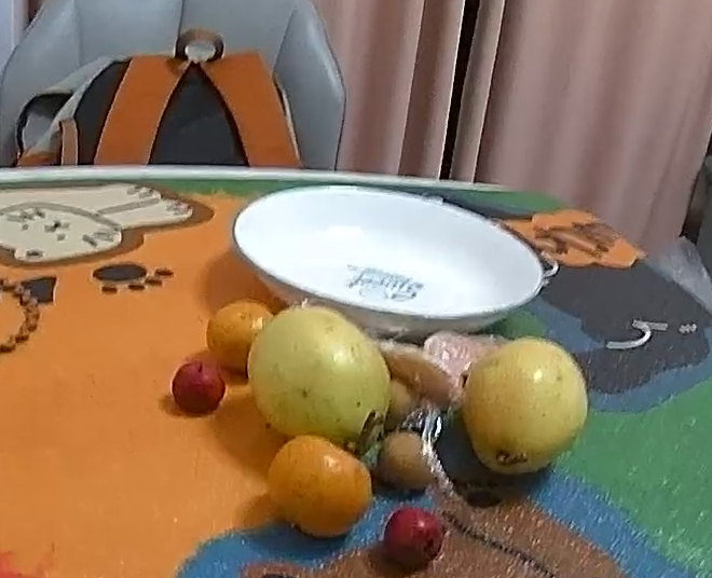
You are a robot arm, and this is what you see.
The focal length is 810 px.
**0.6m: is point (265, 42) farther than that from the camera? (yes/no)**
yes

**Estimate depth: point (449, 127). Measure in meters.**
approx. 1.97m

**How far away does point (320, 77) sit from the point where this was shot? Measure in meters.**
approx. 1.06m

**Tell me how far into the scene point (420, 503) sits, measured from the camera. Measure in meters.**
approx. 0.36m

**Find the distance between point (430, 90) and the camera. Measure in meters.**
approx. 1.88m

